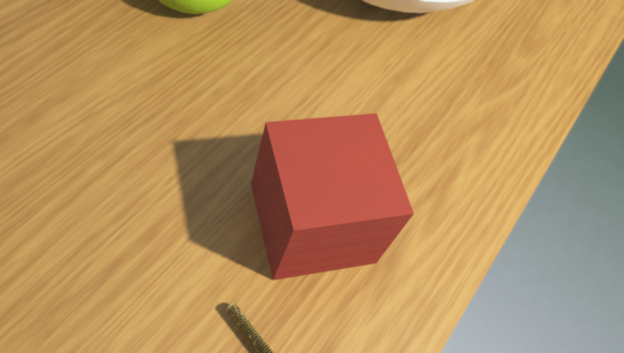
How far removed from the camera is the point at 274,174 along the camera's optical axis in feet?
0.827

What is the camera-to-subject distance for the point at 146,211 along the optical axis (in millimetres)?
280

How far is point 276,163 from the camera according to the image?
0.809 feet

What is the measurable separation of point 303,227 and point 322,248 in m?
0.026

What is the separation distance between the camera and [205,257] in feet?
0.901

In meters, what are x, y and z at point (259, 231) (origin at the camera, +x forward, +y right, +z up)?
(0.287, -0.026, -0.027)

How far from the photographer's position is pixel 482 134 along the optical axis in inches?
13.84

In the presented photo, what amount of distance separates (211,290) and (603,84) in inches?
54.13

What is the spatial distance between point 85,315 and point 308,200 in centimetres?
10.7

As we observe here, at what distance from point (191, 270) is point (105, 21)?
160 millimetres

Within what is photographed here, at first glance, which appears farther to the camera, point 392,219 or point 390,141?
point 390,141

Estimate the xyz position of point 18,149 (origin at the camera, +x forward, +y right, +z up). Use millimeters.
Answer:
(283, -141, 13)

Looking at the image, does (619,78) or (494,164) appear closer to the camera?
(494,164)

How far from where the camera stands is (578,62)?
0.405 meters

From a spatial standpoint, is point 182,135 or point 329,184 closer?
point 329,184

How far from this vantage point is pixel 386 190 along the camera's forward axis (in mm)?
251

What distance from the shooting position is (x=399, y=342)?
27.3cm
